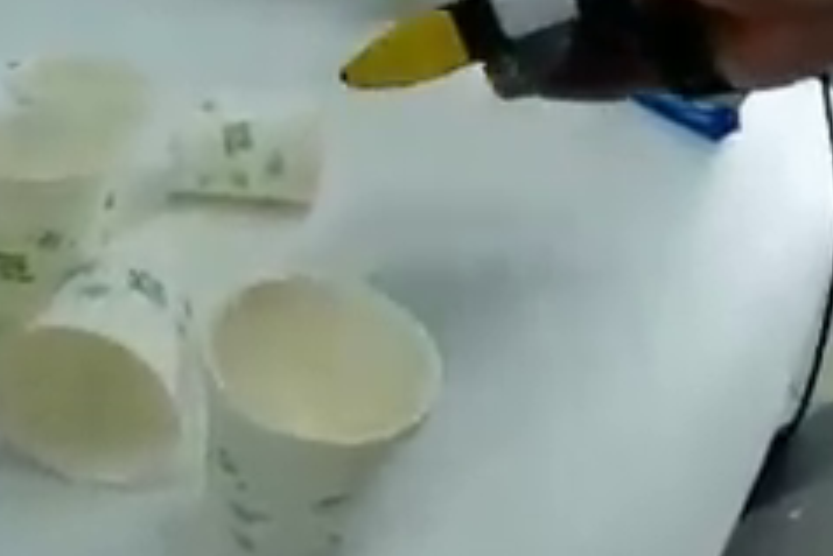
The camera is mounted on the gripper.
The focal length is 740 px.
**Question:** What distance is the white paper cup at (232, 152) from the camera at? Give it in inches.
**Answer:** 15.9 inches.

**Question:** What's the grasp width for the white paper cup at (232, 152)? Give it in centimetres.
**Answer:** 5.3 centimetres.

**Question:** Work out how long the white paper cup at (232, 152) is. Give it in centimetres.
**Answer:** 8.6 centimetres.

